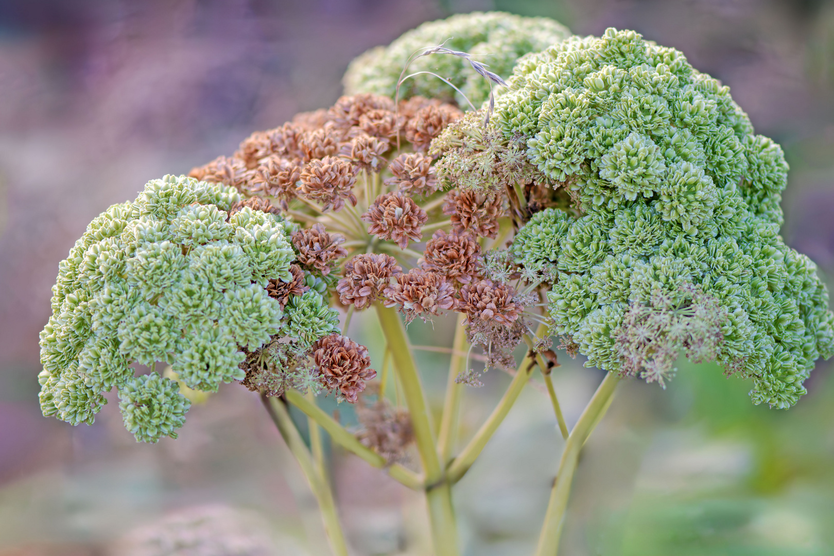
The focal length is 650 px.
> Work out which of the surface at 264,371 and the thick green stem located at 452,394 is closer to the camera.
the surface at 264,371
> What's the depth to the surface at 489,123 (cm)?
14.9cm
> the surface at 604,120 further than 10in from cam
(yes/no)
no
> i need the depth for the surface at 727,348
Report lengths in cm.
14.1cm
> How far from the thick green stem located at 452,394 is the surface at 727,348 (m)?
0.091m
